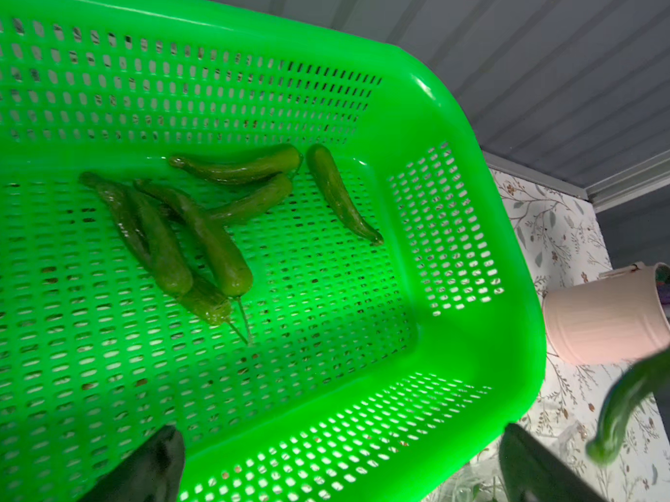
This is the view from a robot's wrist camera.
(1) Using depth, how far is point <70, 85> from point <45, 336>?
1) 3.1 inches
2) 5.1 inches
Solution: 2) 5.1 inches
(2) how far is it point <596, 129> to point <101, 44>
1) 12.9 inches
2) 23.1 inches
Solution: 2) 23.1 inches
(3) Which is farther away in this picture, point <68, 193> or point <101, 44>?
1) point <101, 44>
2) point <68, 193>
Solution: 2) point <68, 193>
